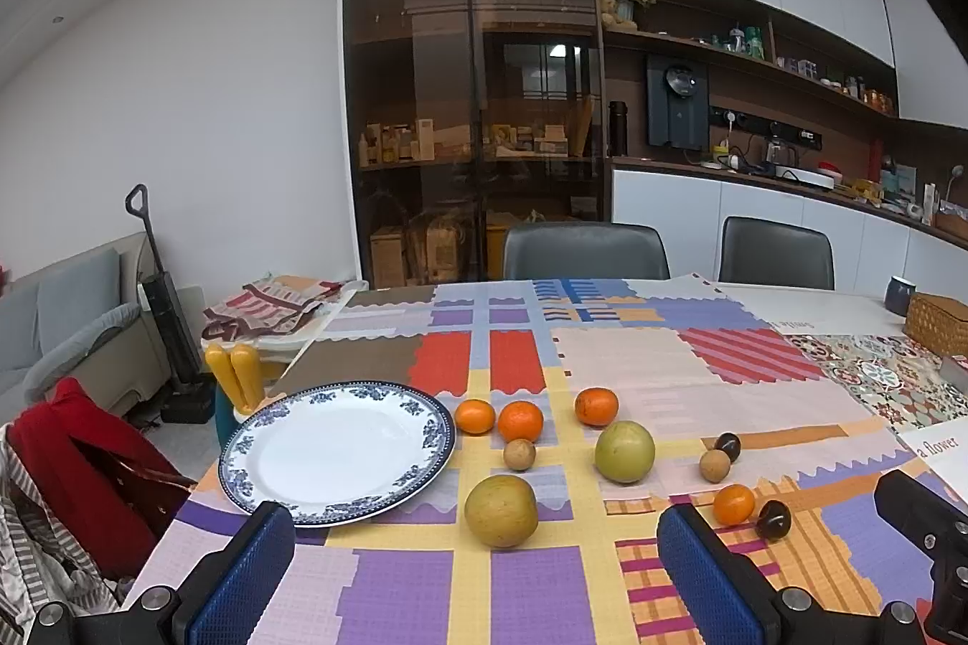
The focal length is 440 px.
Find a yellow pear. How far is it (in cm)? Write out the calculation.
Pixel: (501, 511)
Opposite edges: (463, 512), (538, 512)
Size in the image = 538 - 463 = 75 px
True size ~ 4.8 cm
Depth = focal length * true size / size in the image = 440 * 4.8 / 75 = 28.2 cm
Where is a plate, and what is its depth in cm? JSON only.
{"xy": [337, 504], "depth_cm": 30.9}
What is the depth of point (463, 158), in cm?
131.4
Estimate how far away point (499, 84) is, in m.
1.283
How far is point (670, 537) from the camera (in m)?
0.100
